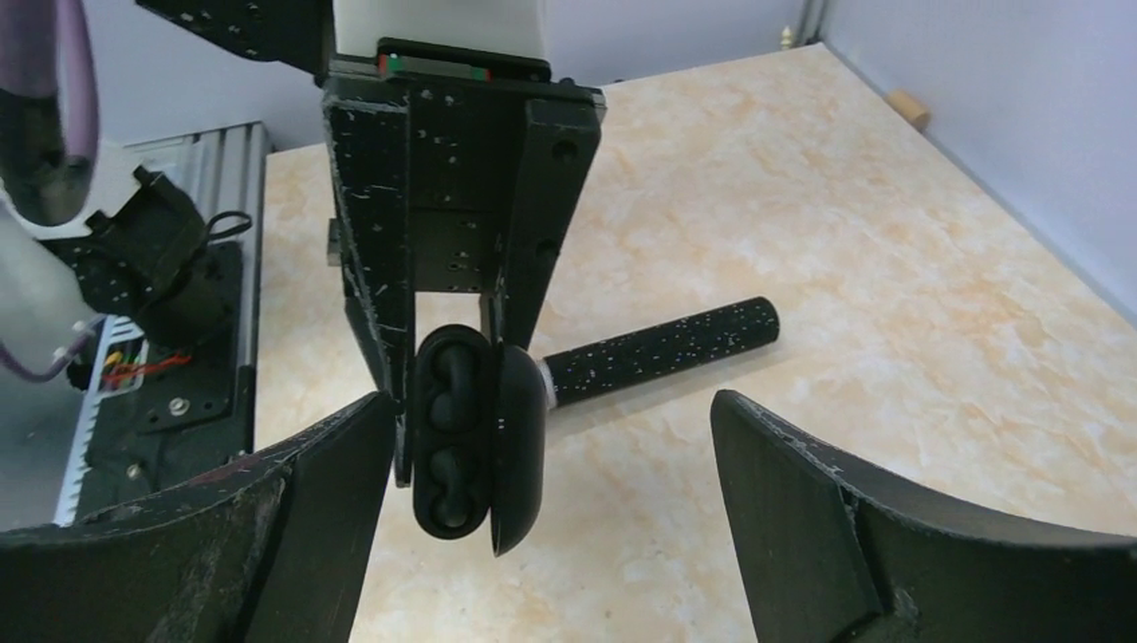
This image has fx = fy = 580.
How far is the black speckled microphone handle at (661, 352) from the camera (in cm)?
42.6
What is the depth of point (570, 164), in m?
0.166
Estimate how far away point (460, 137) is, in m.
0.170
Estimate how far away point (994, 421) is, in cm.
42.7
